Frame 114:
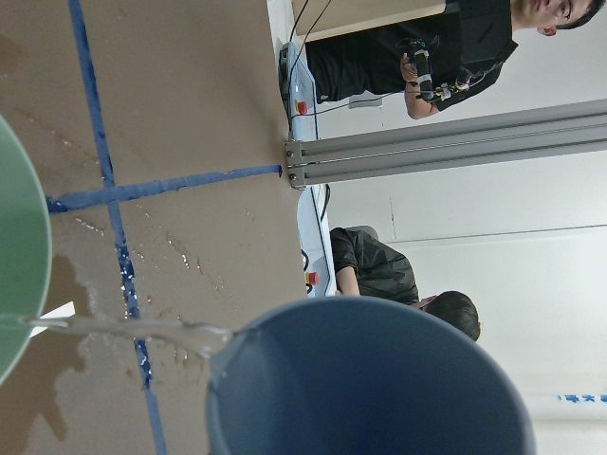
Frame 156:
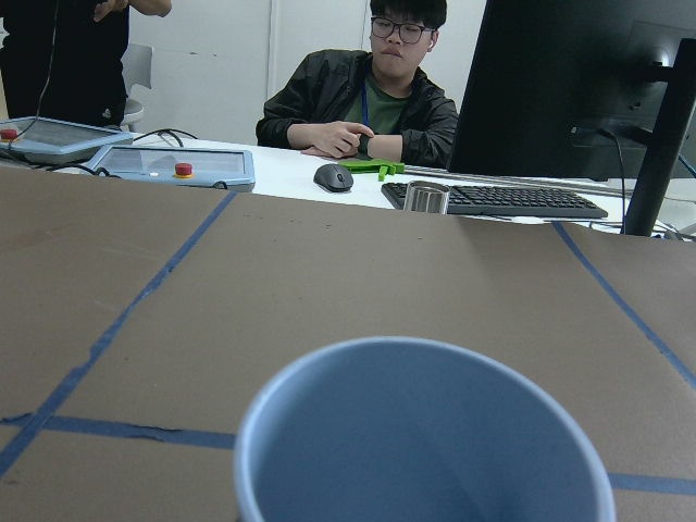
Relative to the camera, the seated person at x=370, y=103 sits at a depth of one hundred thirty-seven centimetres.
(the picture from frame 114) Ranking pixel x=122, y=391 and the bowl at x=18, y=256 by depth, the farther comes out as pixel x=122, y=391.
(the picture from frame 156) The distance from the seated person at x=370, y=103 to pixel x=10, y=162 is eighty-five centimetres.
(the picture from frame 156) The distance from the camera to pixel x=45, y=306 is thirty-six centimetres.
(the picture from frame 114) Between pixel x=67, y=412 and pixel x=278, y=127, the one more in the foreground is pixel x=67, y=412.
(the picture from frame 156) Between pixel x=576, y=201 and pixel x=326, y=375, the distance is one hundred one centimetres.
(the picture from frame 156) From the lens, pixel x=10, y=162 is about ninety-four centimetres away.
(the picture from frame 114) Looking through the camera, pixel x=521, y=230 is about two hundred thirty-eight centimetres away.
